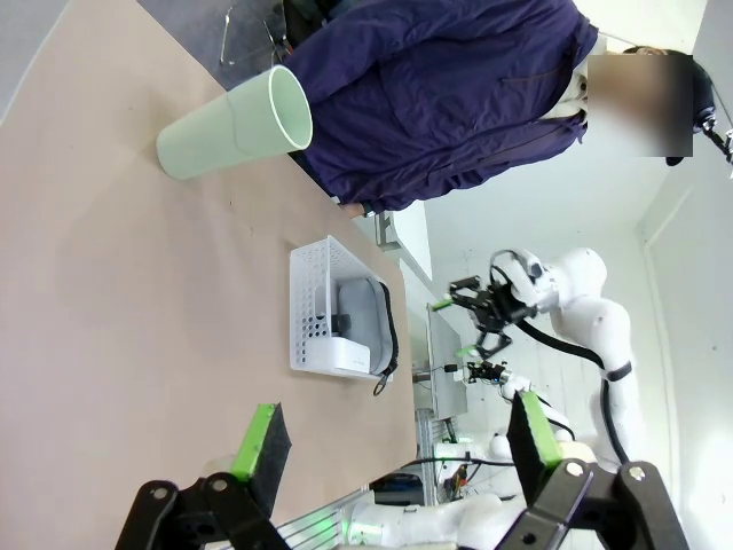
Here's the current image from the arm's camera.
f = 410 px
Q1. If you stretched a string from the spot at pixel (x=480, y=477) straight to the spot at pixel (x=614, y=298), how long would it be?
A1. 190.9 cm

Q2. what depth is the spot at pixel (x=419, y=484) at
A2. 210.3 cm

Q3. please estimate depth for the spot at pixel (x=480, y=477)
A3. 285.8 cm

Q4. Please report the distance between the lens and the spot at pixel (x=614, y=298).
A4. 322.0 cm

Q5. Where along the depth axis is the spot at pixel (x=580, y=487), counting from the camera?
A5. 8.3 cm

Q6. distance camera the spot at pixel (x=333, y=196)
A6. 91.3 cm

